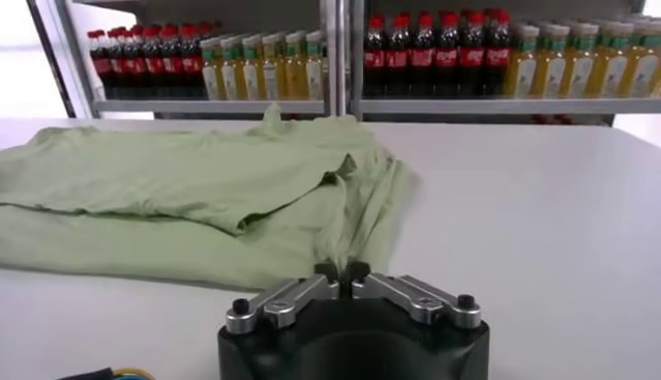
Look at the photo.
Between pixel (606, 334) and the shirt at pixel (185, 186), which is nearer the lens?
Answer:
pixel (606, 334)
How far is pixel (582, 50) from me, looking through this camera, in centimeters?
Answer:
92.1 centimeters
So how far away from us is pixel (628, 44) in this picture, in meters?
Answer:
0.898 meters
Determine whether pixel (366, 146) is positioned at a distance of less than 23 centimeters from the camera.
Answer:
no
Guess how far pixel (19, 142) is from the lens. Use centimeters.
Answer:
57.6 centimeters
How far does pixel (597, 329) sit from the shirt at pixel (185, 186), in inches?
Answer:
15.2 inches
